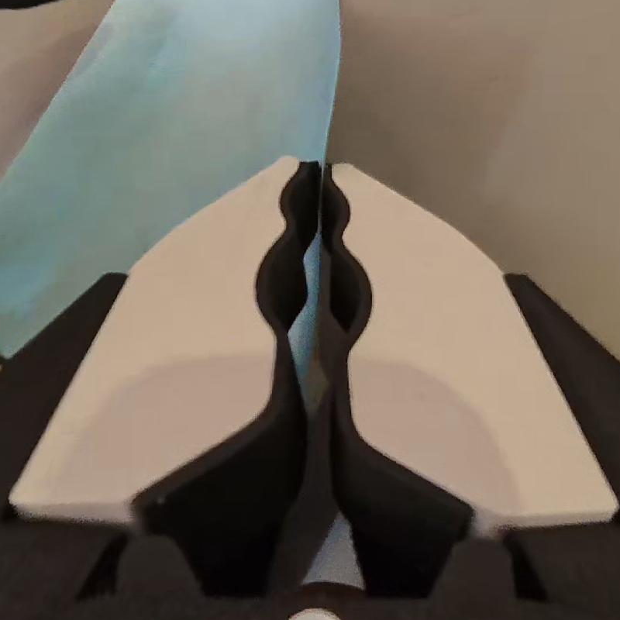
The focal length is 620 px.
* **measured depth of the spot at pixel (255,467):** 0.07 metres.
* **camera depth of the spot at pixel (426,142):** 0.16 metres.
* **depth to the spot at pixel (266,176):** 0.12 metres.
* **viewer distance to the spot at pixel (134,76):** 0.20 metres.
* **the spot at pixel (256,304) distance from viewpoint:** 0.09 metres.
* **the spot at pixel (501,497) camera depth:** 0.07 metres.
* **the spot at pixel (475,176) distance to camera:** 0.16 metres.
